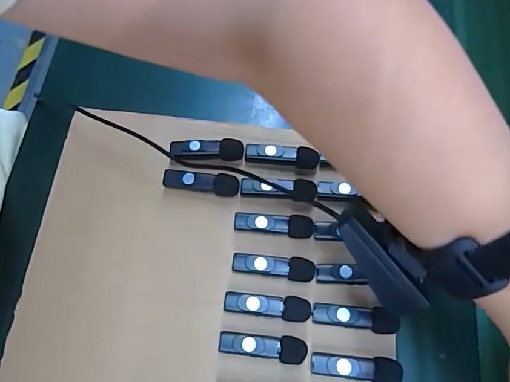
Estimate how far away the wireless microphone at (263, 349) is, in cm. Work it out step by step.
Edges: (219, 340), (307, 352)
Real size across the view ≈ 6.7 cm
Apparent size = √((307 − 219)² + (352 − 340)²) = 89 px
Focal length ≈ 400 px
Depth = focal length × real size ÷ apparent size = 400 × 6.7 ÷ 89 = 30.1 cm
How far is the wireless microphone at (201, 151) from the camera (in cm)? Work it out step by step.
Edges: (169, 150), (244, 150)
Real size across the view ≈ 6.7 cm
Apparent size = 244 − 169 = 75 px
Depth = focal length × real size ÷ apparent size = 400 × 6.7 ÷ 75 = 35.7 cm
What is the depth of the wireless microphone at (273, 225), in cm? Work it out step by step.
Edges: (233, 224), (314, 227)
Real size across the view ≈ 6.7 cm
Apparent size = √((314 − 233)² + (227 − 224)²) = 81 px
Depth = focal length × real size ÷ apparent size = 400 × 6.7 ÷ 81 = 33.1 cm
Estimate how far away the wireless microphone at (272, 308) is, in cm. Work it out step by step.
Edges: (223, 301), (311, 311)
Real size across the view ≈ 6.9 cm
Apparent size = √((311 − 223)² + (311 − 301)²) = 89 px
Depth = focal length × real size ÷ apparent size = 400 × 6.9 ÷ 89 = 31.0 cm
